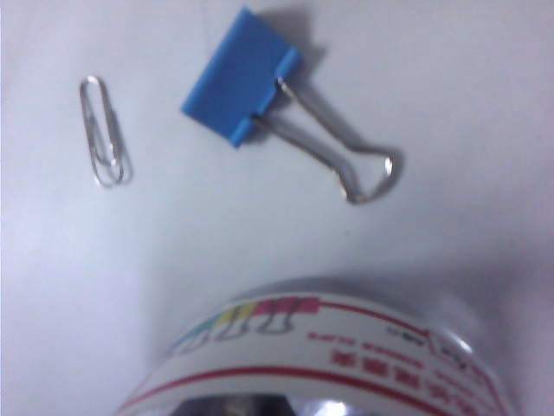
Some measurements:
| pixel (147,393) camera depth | 80 mm |
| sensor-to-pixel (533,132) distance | 82 mm |
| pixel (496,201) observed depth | 86 mm |
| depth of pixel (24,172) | 110 mm |
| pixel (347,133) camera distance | 90 mm |
